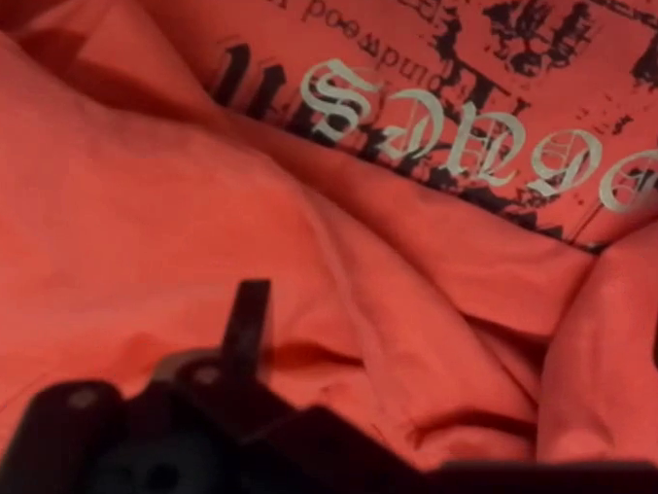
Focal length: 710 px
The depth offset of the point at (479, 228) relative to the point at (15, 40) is 31 mm.
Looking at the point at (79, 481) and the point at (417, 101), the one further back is the point at (417, 101).
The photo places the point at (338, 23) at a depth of 204 mm.
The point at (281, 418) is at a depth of 98 mm.
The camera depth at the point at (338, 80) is 211 mm.
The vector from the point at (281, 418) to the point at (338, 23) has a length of 138 mm.
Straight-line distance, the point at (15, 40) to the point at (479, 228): 153 mm.
